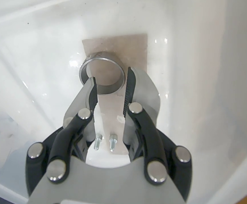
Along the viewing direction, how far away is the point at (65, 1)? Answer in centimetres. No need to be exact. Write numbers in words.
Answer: nine centimetres
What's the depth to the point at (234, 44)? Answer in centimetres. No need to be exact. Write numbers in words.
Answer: twelve centimetres
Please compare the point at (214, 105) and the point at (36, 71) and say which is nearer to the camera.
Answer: the point at (36, 71)
